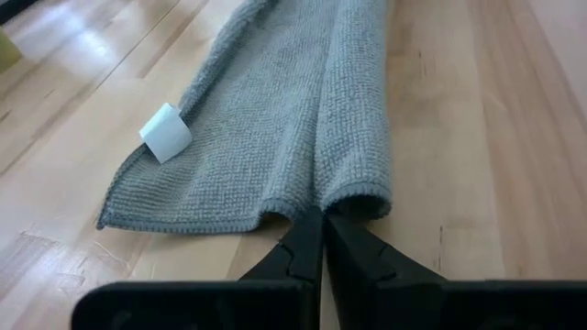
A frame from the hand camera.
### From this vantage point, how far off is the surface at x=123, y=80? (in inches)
Around 9.4in.

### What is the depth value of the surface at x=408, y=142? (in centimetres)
Its depth is about 13.4cm.

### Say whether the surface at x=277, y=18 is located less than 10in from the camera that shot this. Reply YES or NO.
YES.

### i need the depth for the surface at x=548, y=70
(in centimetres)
Maybe 13.7cm.

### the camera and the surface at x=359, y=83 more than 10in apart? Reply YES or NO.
NO.

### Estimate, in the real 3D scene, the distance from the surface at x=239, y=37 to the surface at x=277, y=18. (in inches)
I'd say 1.4in.

